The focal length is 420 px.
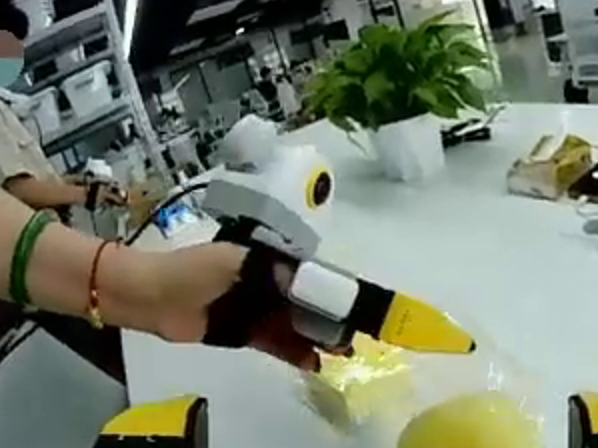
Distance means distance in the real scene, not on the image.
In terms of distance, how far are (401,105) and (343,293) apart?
2.074 ft

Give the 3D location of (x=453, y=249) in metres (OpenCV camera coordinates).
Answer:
(0.211, 0.035, 0.553)

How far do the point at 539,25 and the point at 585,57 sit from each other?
2333mm

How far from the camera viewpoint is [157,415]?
9.8 centimetres

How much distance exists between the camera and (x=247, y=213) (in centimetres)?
25.0

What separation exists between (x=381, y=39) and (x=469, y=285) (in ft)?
1.69

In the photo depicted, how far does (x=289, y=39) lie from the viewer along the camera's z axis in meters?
5.56

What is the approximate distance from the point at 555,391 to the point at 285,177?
10.76 inches

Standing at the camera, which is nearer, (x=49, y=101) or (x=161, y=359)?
(x=161, y=359)

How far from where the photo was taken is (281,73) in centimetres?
568.7

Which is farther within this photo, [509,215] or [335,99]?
[335,99]

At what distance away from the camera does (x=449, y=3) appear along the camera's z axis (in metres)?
4.84

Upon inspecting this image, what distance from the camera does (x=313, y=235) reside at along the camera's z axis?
11.51 inches

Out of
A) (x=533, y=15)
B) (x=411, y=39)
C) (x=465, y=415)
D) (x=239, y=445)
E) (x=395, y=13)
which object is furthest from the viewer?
(x=395, y=13)

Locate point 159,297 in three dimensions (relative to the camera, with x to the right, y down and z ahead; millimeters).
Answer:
(-89, 45, 254)

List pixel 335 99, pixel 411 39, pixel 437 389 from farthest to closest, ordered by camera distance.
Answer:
1. pixel 335 99
2. pixel 411 39
3. pixel 437 389

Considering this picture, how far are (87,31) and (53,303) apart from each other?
264.0 centimetres

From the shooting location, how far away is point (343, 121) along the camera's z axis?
0.93 meters

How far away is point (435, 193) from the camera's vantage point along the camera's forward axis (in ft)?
2.46

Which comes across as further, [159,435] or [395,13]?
[395,13]

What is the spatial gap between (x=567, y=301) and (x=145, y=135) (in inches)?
89.67

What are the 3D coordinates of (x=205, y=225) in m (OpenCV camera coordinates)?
(-0.253, 0.003, 1.113)

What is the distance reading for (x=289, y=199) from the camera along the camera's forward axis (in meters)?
0.26
